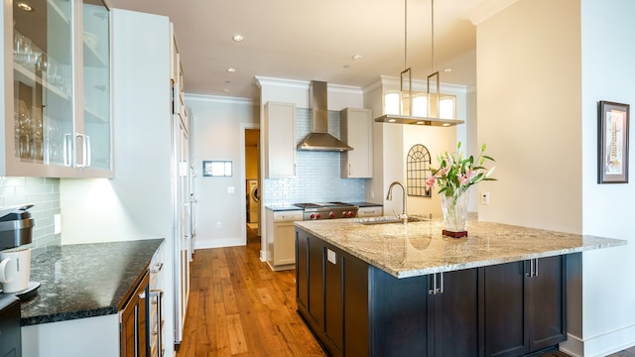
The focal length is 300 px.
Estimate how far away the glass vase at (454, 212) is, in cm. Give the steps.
Edges: (454, 196), (456, 237)
Physical size ~ 28.8 cm
Size in pixels = sqrt((456 - 454)**2 + (237 - 196)**2) = 41 px
Distance = focal length * physical size / size in pixels = 300 * 28.8 / 41 = 210.7 cm
